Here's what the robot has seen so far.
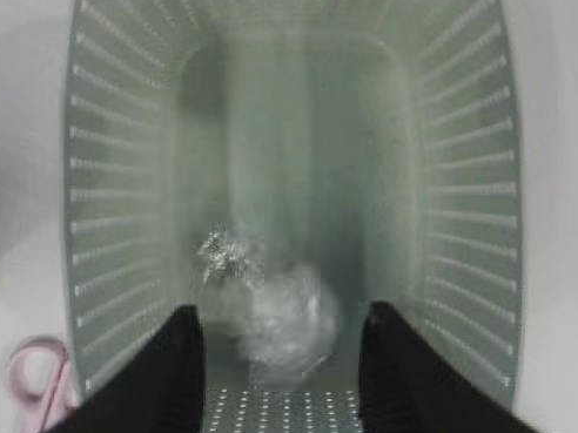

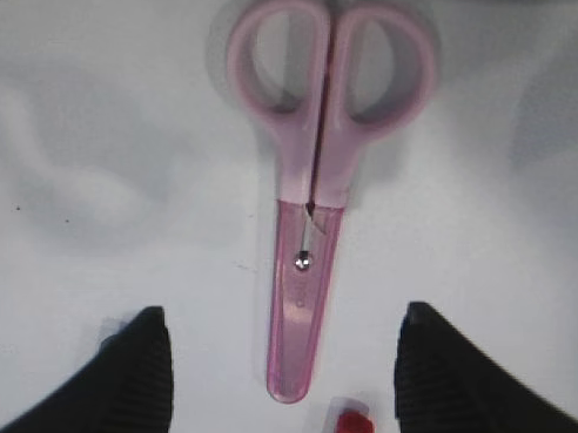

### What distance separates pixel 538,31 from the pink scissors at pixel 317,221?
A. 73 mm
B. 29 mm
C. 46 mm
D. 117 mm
A. 73 mm

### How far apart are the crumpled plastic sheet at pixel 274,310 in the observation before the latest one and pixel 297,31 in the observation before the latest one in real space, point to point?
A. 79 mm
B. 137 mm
B. 137 mm

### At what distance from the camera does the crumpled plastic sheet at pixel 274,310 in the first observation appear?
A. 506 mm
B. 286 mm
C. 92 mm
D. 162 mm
B. 286 mm

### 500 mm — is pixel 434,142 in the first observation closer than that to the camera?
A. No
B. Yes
B. Yes

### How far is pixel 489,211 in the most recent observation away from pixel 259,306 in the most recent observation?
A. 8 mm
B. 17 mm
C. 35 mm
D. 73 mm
D. 73 mm

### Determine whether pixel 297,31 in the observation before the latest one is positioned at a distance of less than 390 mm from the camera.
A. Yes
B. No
A. Yes

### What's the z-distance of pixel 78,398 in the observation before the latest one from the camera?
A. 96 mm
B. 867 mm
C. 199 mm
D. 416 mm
C. 199 mm

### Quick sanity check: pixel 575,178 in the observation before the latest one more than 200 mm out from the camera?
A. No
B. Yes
B. Yes

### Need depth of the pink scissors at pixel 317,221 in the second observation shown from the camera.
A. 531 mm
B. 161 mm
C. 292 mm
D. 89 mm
B. 161 mm

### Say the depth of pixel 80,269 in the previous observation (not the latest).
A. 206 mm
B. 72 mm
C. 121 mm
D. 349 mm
A. 206 mm

